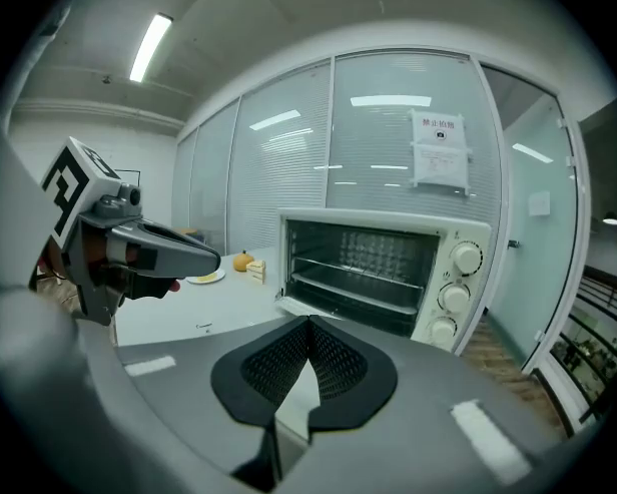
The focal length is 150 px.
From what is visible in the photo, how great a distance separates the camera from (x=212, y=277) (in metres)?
0.52

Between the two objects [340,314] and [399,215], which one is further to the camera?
[340,314]

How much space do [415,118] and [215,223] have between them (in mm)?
2000

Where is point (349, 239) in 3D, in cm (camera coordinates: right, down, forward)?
(13.9, -2.4, 50.5)

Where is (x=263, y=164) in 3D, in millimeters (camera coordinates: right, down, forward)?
(-370, -679, 1130)

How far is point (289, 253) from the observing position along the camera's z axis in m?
0.39

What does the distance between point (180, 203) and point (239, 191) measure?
5.793 feet

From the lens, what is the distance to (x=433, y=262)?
0.675 feet

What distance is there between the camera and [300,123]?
924mm

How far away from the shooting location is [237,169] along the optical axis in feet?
4.23

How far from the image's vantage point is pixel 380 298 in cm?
30.4

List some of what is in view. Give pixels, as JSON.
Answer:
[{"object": "racks", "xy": [366, 277]}]

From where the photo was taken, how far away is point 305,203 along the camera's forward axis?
3.298ft

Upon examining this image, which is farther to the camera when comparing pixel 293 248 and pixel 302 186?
pixel 302 186

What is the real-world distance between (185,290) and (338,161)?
1002 mm

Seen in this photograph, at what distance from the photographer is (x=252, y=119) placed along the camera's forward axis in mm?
1132

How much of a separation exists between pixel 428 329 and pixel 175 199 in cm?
353.5

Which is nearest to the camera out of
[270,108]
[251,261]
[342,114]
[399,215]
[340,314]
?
[399,215]
